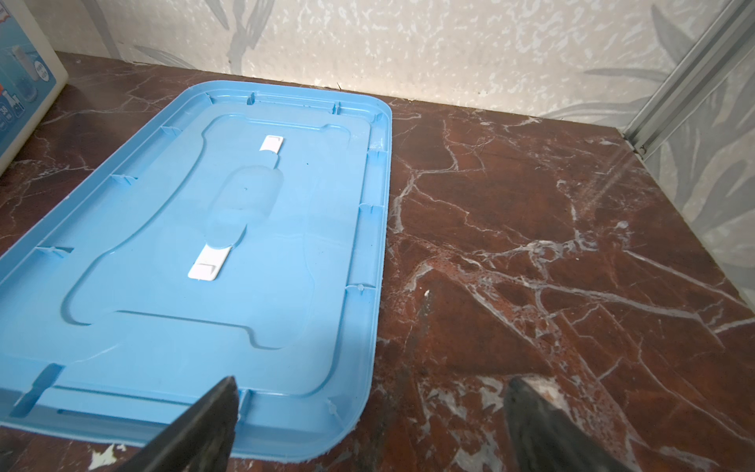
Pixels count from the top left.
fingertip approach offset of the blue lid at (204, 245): 5 in
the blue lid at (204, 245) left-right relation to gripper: Left
